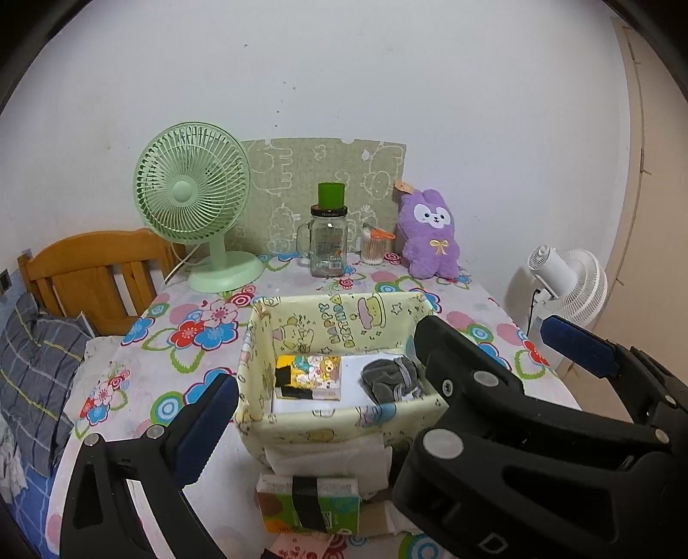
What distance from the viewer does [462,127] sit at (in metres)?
0.52

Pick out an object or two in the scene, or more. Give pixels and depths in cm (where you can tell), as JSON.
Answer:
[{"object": "pale yellow cartoon-print fabric box", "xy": [344, 423], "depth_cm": 16.4}, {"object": "wooden headboard", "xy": [90, 275]}, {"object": "cotton swab pot", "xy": [373, 247], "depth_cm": 58.1}, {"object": "black band", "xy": [310, 507]}, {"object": "green desk fan", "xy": [193, 201], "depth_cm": 34.1}, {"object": "cartoon-print packet", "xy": [310, 376], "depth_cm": 27.7}]

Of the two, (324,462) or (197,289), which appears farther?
(197,289)

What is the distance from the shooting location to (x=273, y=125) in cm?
48.0

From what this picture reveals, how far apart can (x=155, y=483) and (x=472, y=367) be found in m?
0.09

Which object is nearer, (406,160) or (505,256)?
(406,160)

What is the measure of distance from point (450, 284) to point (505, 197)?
36.6cm

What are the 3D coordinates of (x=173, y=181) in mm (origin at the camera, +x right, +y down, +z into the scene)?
(-264, -181, 311)

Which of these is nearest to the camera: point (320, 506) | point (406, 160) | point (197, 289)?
point (320, 506)

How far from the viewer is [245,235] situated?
608 mm

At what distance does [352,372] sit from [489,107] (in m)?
0.72

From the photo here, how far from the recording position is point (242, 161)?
349mm

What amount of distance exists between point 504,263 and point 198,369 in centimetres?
85.3

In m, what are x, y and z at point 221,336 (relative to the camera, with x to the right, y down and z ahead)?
(-0.191, 0.054, 0.369)

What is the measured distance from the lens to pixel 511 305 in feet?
2.73

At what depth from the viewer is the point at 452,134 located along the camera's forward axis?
0.53 metres

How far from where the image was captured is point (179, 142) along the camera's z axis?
0.29 m

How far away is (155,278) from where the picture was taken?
61.6 cm
